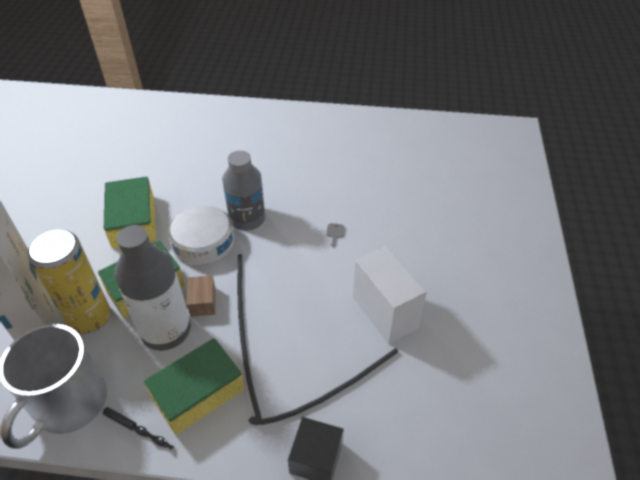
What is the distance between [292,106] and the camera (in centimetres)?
100.7

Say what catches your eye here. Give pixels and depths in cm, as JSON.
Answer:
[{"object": "sponge", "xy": [128, 207], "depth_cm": 78.2}]

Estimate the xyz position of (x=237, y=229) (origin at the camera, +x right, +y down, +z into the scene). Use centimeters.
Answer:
(-11.6, -1.5, 81.0)

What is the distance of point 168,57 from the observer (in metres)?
2.34

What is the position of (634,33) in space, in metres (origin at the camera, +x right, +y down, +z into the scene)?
(1.347, -0.885, 2.472)

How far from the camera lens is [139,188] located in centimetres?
80.7

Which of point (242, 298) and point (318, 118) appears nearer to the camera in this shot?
point (242, 298)

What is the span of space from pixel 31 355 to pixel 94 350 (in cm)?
8.0

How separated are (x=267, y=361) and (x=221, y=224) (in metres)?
0.20

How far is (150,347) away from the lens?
679 millimetres

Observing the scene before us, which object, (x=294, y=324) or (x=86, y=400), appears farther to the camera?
(x=294, y=324)

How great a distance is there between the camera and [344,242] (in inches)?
31.27

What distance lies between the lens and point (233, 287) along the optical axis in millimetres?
742

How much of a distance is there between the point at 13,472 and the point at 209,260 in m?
0.84

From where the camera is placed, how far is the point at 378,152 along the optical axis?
92.3 centimetres

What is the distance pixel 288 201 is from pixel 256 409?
32.9cm

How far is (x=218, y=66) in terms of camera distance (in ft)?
7.54
